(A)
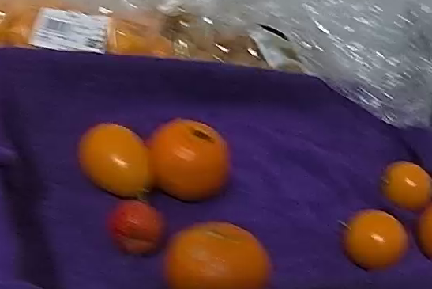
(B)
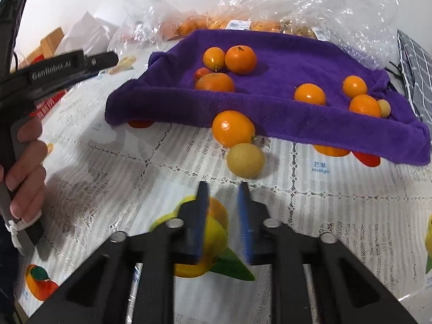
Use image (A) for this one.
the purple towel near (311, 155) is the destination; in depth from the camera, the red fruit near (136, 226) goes farther
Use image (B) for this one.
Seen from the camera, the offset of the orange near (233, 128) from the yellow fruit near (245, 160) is 0.7 centimetres left, 2.3 centimetres up and 1.8 centimetres forward.
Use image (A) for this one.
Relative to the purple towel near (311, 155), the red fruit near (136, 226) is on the left in the image.
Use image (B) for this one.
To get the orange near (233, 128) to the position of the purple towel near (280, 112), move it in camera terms 3.9 centimetres right, 1.4 centimetres up and 0.3 centimetres forward.
